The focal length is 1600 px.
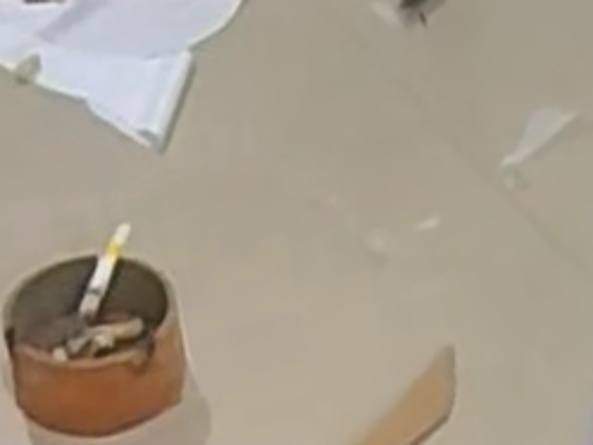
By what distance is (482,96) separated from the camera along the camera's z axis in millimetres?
1018

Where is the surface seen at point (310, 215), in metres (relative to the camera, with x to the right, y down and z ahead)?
(0.009, -0.004, 0.958)

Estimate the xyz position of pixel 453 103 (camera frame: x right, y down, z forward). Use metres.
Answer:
(0.101, -0.076, 1.021)

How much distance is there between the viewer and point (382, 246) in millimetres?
904

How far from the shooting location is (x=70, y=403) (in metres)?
0.792

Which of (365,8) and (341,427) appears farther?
(365,8)

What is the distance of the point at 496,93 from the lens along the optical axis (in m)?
1.016

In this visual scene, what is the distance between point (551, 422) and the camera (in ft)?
2.544

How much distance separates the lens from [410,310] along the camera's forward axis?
0.858 m

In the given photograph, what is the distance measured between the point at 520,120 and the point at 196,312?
25.5cm

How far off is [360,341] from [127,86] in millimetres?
298

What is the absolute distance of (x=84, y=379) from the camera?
785 mm

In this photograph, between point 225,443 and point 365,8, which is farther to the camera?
point 365,8

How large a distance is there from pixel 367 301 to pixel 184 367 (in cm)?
11.6

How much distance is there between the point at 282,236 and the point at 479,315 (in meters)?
0.145

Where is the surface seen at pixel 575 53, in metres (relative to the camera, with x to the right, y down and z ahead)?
(0.185, -0.113, 1.052)

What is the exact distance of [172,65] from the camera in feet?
3.542

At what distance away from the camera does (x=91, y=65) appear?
1077 millimetres

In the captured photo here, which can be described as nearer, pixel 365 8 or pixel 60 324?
pixel 60 324

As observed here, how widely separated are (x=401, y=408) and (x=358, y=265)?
12.5 cm

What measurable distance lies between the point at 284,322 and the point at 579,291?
16.1 cm
